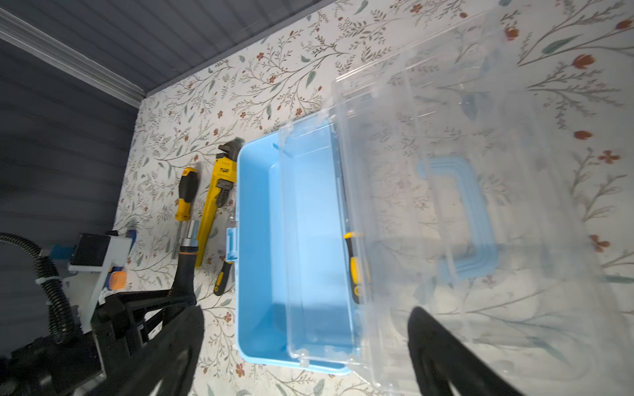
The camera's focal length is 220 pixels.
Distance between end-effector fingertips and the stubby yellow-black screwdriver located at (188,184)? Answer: 450 mm.
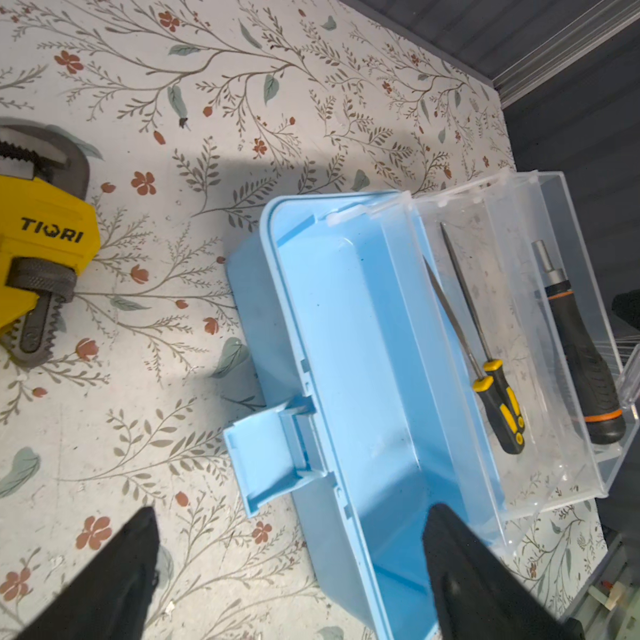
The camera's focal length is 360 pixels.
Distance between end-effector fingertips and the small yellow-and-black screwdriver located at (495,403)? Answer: 244 mm.
